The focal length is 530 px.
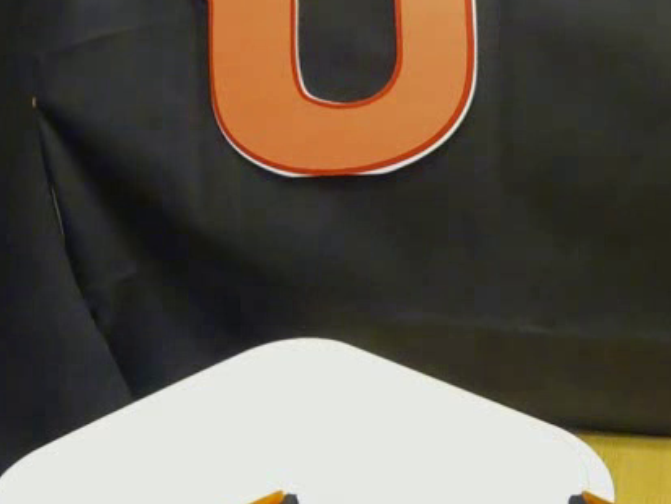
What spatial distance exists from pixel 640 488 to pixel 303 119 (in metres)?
0.51

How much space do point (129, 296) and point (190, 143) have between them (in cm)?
23.5

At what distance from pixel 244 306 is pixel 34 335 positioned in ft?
0.93

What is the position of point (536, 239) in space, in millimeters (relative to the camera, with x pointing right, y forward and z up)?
(163, 402, 14)

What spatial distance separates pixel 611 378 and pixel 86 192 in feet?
2.01

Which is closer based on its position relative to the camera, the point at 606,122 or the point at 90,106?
the point at 606,122

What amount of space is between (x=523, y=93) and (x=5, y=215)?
0.57m

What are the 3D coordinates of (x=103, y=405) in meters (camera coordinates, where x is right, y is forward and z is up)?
(-0.320, 0.620, -0.216)

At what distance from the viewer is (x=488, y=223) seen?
0.41 meters

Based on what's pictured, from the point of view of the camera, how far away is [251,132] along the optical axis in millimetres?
468

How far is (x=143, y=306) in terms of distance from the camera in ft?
1.99

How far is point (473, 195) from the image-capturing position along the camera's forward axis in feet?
1.35

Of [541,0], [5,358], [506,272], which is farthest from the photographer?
[5,358]

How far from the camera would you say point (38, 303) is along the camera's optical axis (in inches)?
22.28

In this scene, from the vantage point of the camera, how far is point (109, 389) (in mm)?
626

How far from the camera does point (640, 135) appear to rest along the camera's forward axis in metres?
0.34

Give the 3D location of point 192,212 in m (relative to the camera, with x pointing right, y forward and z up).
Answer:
(-0.150, 0.528, 0.049)

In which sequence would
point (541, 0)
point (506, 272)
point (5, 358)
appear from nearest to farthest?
point (541, 0)
point (506, 272)
point (5, 358)

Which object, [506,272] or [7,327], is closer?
[506,272]

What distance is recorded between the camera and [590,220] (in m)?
0.38

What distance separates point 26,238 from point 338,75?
0.42 metres

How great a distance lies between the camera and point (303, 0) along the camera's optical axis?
0.41 m

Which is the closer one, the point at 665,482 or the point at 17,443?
the point at 665,482
